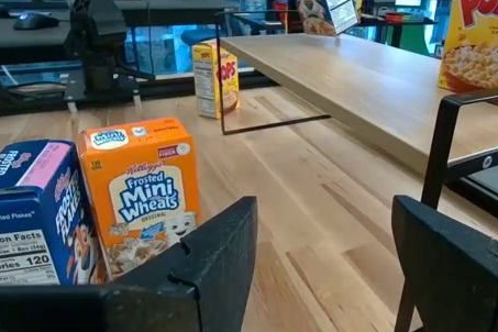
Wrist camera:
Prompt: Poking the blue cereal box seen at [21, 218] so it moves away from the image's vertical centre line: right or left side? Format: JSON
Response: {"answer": "right"}

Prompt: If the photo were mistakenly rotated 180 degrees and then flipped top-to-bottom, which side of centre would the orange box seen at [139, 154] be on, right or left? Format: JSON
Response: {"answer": "right"}

